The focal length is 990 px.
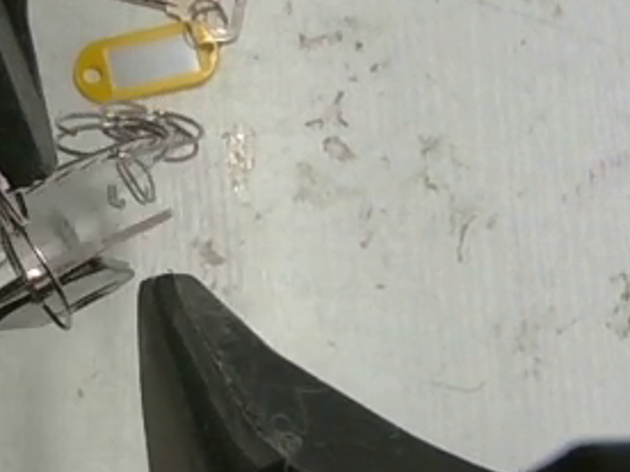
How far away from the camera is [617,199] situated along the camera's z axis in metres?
0.359

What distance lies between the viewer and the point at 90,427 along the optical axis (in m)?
0.303

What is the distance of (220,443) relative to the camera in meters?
0.091

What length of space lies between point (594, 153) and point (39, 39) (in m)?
0.190

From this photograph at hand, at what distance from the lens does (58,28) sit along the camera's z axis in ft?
1.064

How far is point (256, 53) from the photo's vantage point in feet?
1.113

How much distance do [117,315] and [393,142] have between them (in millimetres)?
109

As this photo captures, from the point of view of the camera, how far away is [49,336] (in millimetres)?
305

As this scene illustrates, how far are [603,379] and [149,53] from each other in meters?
0.178

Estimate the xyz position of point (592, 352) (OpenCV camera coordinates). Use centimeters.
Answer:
(8.4, 3.6, 34.6)

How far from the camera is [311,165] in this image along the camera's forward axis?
0.336 m

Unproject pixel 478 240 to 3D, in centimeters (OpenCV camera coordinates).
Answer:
(5.0, 0.1, 34.4)

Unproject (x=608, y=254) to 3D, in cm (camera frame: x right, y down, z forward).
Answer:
(9.2, 0.5, 35.4)

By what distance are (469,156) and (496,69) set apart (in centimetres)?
3.3

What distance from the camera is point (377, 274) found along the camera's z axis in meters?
0.334

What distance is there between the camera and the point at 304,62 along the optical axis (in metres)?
0.343
